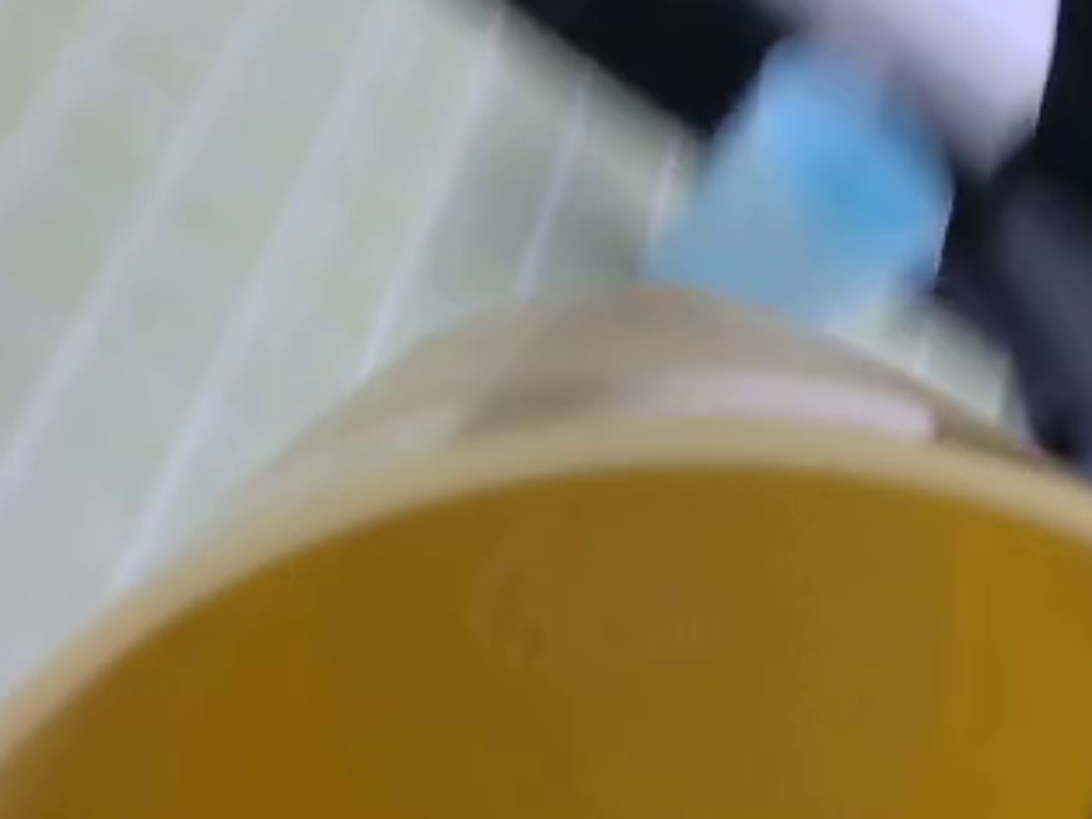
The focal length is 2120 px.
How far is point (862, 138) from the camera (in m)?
0.783
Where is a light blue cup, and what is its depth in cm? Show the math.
Position in the image: (813, 222)
Endpoints: (715, 147), (929, 273)
Size in pixels = √((929 - 715)² + (273 - 147)²) = 248 px
Real size ≈ 9.0 cm
Depth = focal length · real size / size in pixels = 2120 · 9.0 / 248 = 76.9 cm
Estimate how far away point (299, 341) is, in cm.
70.1
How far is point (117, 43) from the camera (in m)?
0.743
